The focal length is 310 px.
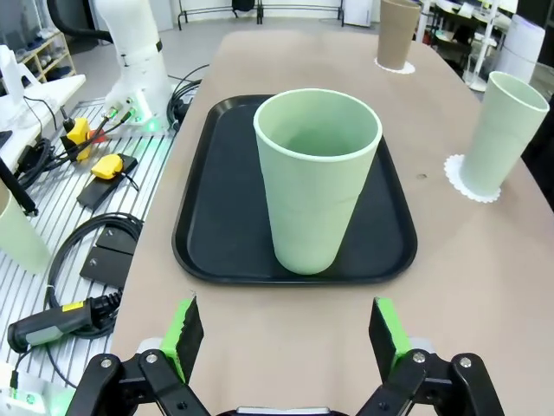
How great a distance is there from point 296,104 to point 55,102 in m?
0.905

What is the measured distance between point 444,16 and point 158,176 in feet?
9.014

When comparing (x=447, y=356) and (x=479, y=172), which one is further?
(x=479, y=172)

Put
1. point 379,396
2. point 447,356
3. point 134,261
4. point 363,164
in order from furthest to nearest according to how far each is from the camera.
1. point 134,261
2. point 447,356
3. point 363,164
4. point 379,396

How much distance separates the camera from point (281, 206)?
232 millimetres

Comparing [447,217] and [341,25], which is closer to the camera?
[447,217]

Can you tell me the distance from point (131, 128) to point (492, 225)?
0.765 m

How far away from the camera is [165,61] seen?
8.666ft

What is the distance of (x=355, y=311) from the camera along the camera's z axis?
0.286 metres

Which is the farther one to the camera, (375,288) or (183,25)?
(183,25)

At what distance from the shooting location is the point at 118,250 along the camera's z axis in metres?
0.487

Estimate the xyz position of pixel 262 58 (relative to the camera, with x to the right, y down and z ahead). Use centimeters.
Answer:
(-3.4, -35.7, 63.7)

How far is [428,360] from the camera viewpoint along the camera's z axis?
0.088 m

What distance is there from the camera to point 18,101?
0.593 m

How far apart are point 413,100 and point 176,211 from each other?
1.522 feet

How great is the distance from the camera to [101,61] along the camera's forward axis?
280.6 centimetres

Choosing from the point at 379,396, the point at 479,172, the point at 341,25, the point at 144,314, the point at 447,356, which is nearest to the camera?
the point at 379,396

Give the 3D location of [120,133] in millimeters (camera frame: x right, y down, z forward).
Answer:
(-388, -212, 689)

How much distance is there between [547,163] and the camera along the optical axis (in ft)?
1.619

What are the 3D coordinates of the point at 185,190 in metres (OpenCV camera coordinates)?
(-0.110, -0.034, 0.364)

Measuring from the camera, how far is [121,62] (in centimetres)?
60.8

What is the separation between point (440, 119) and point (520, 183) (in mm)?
184

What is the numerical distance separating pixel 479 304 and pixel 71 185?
777 mm
